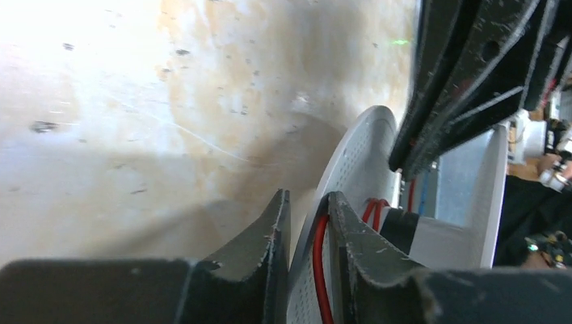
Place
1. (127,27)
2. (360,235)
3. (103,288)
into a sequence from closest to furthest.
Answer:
(103,288)
(360,235)
(127,27)

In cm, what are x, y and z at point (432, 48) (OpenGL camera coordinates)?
(7.4, 5.7, -16.9)

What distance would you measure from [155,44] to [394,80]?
239 millimetres

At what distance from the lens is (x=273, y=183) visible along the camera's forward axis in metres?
0.193

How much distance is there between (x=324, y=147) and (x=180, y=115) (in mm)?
111

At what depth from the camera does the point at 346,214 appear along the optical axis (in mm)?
117

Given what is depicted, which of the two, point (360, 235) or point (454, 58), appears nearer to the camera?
point (360, 235)

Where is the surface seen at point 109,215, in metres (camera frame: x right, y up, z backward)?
(-0.061, -0.018, -0.125)

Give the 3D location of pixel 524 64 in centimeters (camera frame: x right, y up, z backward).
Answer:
(12.0, 4.9, -16.5)

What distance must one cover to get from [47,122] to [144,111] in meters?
0.031

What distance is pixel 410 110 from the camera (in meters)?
0.182

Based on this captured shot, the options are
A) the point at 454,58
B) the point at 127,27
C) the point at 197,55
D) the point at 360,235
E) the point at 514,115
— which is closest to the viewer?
the point at 360,235

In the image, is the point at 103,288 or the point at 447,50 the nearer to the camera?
the point at 103,288

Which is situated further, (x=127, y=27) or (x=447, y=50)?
(x=447, y=50)

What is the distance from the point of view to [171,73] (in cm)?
13.8

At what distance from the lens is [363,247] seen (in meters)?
0.085

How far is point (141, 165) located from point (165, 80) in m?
0.034

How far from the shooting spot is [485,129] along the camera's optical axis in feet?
0.645

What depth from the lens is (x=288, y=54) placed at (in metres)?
0.192

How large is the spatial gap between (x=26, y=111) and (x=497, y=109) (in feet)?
0.711

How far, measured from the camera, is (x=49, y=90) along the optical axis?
108mm

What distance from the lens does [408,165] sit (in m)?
0.190

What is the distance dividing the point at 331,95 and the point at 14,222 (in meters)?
0.177
